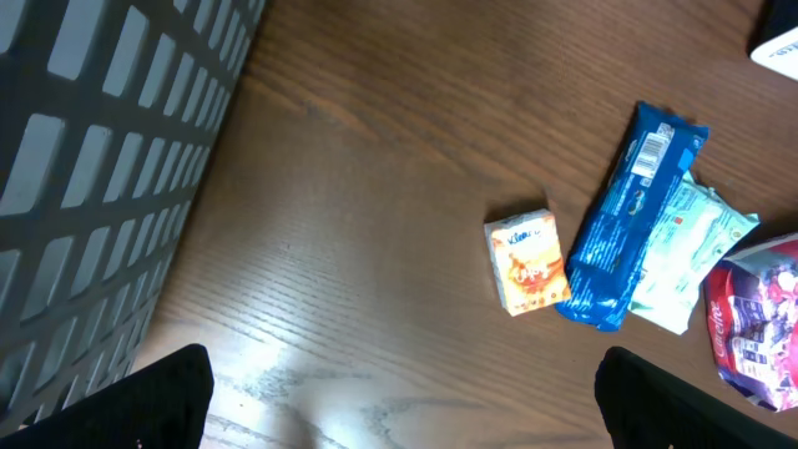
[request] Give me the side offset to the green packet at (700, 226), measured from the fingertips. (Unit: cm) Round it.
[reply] Right: 24 cm.
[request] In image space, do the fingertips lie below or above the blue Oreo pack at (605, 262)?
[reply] Below.
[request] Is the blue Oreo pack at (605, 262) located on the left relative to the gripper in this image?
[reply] No.
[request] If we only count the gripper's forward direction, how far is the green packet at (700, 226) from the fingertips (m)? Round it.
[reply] 0.22 m.
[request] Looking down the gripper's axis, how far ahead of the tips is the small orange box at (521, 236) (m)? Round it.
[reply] 0.21 m.
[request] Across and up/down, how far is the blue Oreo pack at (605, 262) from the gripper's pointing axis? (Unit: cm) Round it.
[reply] Right: 17 cm; down: 10 cm.
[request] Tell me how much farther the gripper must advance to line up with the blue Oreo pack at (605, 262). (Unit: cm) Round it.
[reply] 21 cm.
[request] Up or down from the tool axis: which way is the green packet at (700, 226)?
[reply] Down.
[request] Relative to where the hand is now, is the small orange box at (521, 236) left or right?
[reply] Right.
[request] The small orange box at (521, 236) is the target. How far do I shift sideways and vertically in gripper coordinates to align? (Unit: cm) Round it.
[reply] Right: 9 cm; down: 7 cm.
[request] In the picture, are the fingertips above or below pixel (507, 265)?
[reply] Below.
